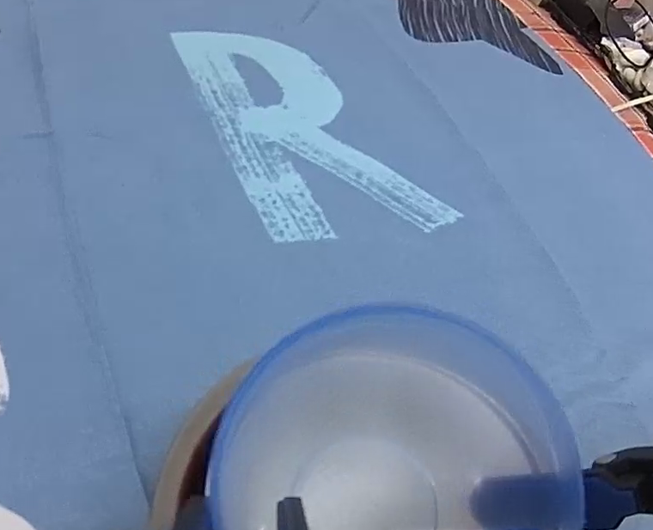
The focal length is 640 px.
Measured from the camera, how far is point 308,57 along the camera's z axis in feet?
1.445

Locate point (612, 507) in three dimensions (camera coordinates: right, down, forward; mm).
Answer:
(84, 67, 162)

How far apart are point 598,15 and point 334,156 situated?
692 mm

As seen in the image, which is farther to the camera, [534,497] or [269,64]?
[269,64]

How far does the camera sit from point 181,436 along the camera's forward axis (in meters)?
0.196

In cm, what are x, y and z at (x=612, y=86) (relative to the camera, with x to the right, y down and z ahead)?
(38.0, -24.7, 77.4)

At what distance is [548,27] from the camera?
0.839 m

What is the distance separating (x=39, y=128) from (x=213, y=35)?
0.156 metres

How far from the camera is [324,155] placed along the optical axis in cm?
36.8

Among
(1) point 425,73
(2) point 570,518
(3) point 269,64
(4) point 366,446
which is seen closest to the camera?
(2) point 570,518

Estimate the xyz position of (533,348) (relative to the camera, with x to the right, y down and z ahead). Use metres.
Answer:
(0.106, 0.040, 0.314)

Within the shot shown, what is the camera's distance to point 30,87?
1.155 feet

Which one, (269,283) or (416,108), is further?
(416,108)

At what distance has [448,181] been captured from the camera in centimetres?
38.3

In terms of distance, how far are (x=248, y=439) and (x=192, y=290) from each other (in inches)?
5.31

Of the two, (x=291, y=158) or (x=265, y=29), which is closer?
(x=291, y=158)

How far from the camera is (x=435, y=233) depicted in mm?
350

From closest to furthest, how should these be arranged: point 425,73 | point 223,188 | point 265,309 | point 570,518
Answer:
1. point 570,518
2. point 265,309
3. point 223,188
4. point 425,73

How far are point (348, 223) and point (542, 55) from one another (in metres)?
0.348

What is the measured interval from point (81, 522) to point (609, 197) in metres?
0.396

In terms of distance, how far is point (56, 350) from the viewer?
0.802ft

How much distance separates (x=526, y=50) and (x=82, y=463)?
51.8cm

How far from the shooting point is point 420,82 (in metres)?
0.456
